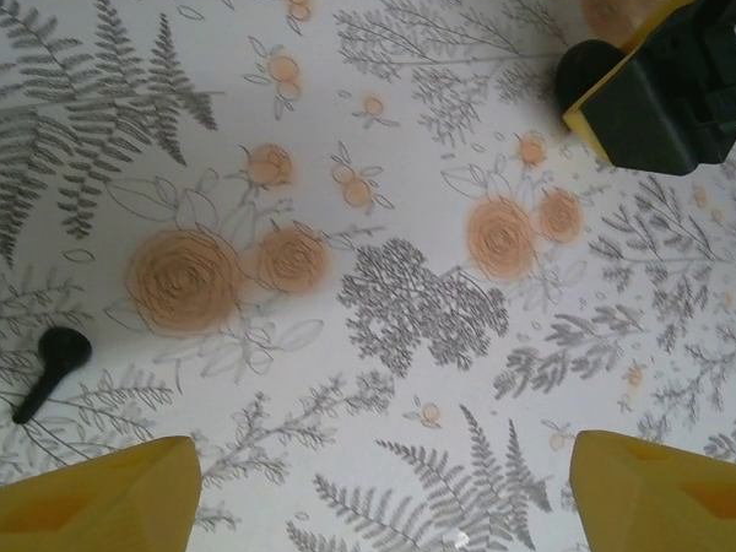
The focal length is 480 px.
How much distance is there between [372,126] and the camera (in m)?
0.219

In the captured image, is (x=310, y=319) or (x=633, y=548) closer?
(x=633, y=548)

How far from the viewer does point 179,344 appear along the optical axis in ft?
0.581

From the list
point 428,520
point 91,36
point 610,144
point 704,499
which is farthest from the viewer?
point 610,144

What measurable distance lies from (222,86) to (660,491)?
0.196 metres

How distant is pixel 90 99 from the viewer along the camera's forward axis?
0.177 meters

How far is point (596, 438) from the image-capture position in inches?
3.36

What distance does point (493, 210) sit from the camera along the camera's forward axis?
238 mm

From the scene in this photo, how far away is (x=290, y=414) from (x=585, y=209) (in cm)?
19.1

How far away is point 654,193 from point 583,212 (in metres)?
0.062

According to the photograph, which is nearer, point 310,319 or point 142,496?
point 142,496

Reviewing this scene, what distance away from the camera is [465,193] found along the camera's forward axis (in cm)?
23.3

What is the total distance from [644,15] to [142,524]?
0.373 metres

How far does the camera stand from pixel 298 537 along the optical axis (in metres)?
0.184

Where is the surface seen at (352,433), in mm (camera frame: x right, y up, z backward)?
(-6, -65, -197)

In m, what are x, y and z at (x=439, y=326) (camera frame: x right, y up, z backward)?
(0.033, -0.023, -0.218)

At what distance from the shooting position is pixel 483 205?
0.236 meters
